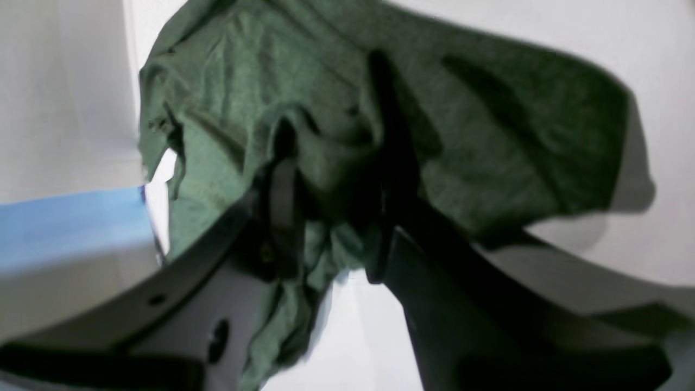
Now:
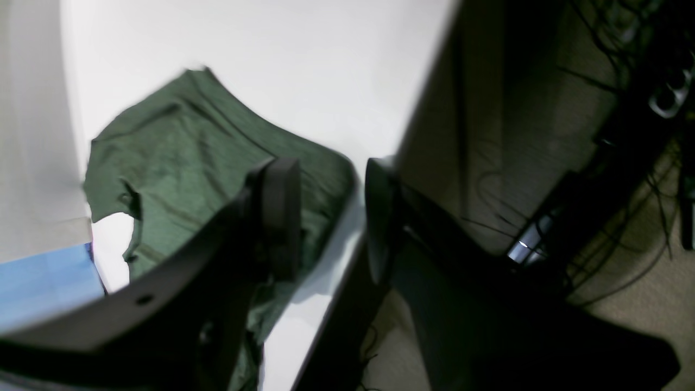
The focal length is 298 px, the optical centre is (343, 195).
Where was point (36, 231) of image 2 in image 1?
[88, 169]
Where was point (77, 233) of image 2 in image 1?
[130, 176]
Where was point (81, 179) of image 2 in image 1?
[135, 118]
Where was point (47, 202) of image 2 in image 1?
[99, 139]
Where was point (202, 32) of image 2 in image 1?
out of view
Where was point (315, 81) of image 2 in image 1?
out of view
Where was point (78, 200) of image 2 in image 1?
[131, 141]
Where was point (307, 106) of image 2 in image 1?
out of view
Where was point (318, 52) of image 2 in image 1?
out of view
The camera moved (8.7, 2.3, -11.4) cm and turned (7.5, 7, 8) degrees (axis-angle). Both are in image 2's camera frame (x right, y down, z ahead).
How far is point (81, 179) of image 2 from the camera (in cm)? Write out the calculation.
In image 1: (135, 118)
Lens distortion: small
With the camera's turn undone = (135, 118) rotated by (-7.5, -7, -8) degrees = (74, 187)
Disparity in y = 187 - 179 = 8 px, too small to triangulate
Estimated depth ≈ 70.8 cm
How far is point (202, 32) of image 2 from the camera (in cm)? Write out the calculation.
In image 1: out of view, so can't triangulate
Estimated depth ≈ 22.5 cm
